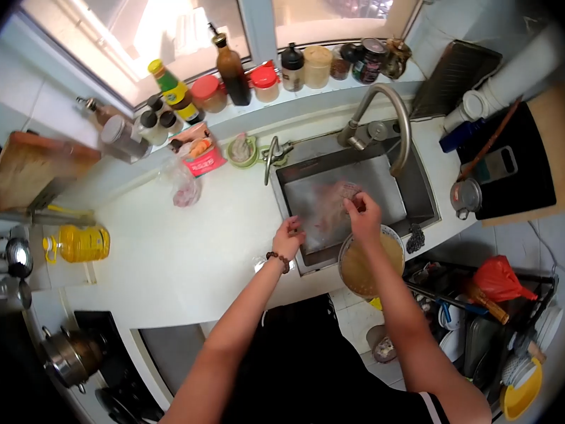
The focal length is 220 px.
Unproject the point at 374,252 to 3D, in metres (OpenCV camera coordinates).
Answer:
(0.195, 0.087, 0.428)

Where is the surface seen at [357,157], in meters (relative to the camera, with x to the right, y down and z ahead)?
(0.307, -0.223, 0.833)

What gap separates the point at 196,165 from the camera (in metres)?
0.667

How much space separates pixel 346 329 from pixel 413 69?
65.35 inches

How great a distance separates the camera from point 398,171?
411 mm

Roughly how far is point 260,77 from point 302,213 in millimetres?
606

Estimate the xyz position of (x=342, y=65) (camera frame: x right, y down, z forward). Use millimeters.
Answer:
(180, -439, 527)

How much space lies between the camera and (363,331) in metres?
1.378

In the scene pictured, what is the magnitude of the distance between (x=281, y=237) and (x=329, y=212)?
0.145 meters

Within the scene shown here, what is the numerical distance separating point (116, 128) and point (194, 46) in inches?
43.09

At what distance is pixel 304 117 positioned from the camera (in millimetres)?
700

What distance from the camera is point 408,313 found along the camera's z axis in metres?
0.334

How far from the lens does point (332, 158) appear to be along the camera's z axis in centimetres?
77.6

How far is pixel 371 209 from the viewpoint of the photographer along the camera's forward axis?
1.479ft

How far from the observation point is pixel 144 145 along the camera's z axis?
550 millimetres

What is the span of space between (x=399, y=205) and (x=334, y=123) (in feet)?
1.602

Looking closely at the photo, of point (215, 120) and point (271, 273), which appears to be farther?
point (215, 120)

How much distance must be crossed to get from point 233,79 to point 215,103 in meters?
0.110

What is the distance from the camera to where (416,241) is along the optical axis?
0.654m
